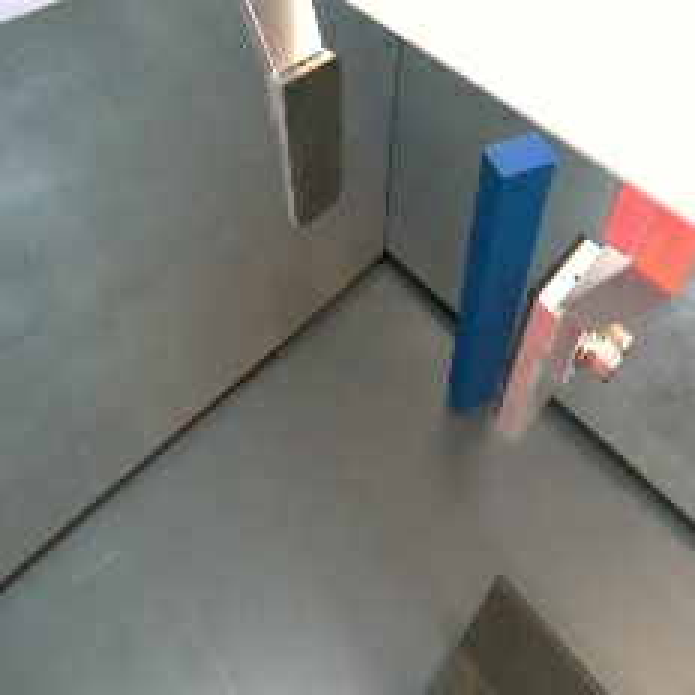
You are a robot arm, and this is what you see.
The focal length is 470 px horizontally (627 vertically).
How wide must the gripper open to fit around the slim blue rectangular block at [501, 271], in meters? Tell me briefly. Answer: 0.036 meters, roughly.
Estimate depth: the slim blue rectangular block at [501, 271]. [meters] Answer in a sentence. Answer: The camera is 0.264 meters from the slim blue rectangular block at [501, 271].
